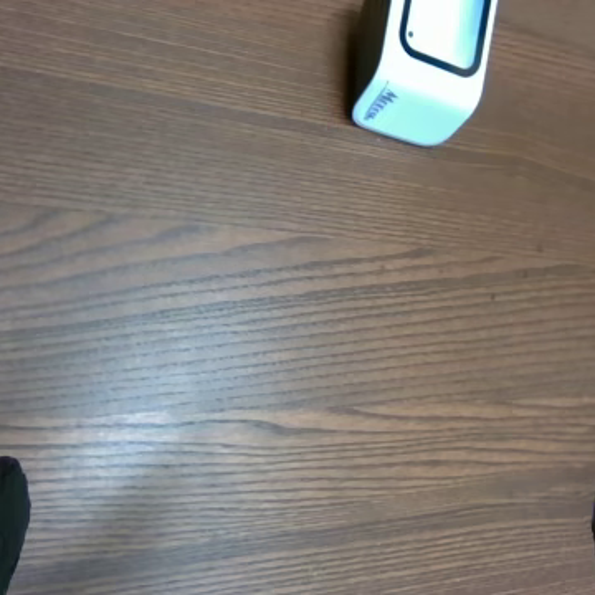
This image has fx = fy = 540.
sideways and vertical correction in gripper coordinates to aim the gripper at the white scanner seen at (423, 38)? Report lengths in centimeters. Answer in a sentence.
Aligning the claw with the white scanner seen at (423, 38) in the end effector's frame takes 8.5 cm to the right and 7.2 cm up.
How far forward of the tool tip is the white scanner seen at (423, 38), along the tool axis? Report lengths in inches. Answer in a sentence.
The forward distance from the fingertips along the gripper's axis to the white scanner seen at (423, 38) is 13.7 in.
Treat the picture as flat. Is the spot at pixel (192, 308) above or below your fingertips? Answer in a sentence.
In the picture, the spot at pixel (192, 308) is above the fingertips.
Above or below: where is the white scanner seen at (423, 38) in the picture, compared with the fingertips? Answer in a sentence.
The white scanner seen at (423, 38) appears above the fingertips in the picture.
